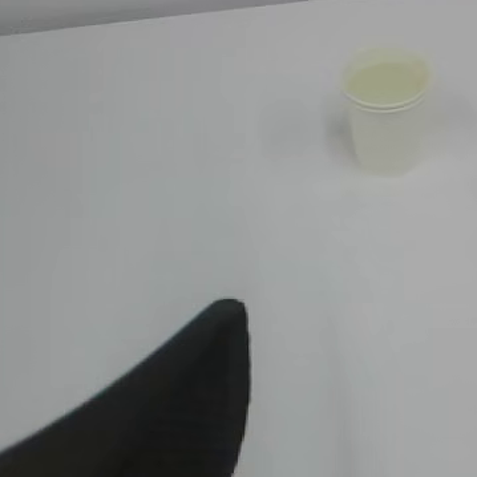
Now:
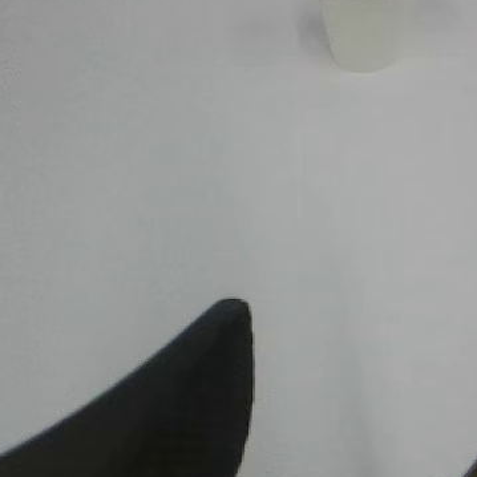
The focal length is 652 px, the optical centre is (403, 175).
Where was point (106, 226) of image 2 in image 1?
[135, 331]
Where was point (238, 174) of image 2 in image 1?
[263, 280]
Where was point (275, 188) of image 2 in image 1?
[299, 295]
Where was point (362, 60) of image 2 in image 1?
[386, 167]
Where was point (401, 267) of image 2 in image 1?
[421, 384]
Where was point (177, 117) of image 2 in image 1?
[207, 220]
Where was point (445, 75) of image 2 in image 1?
[466, 182]
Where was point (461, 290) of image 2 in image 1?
out of view
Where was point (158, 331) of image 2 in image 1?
hidden
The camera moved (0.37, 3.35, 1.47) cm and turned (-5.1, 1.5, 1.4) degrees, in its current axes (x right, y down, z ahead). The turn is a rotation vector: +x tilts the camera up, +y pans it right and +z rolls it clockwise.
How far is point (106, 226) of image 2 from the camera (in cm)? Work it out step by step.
In image 1: (135, 331)
Lens distortion: small
Without the rotation = (135, 331) rotated by (5.1, -1.5, -1.4) degrees = (123, 279)
Parallax in y = 279 − 226 = 53 px
Pixels from centre = 279 − 175 = 104 px
Depth = (focal length × move down − pixels from centre × move ahead) / parallax = (652 × 3.35 − 104 × 1.47) / 53 = (2184.2 − 152.88) / 53 = 2031.32 / 53 = 38.3 cm
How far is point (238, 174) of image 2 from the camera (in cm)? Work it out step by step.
In image 1: (263, 280)
Lens distortion: small
Without the rotation = (263, 280) rotated by (5.1, -1.5, -1.4) degrees = (249, 225)
Parallax in y = 225 − 174 = 51 px
Pixels from centre = 225 − 175 = 50 px
Depth = (focal length × move down − pixels from centre × move ahead) / parallax = (652 × 3.35 − 50 × 1.47) / 51 = (2184.2 − 73.5) / 51 = 2110.7 / 51 = 41.4 cm
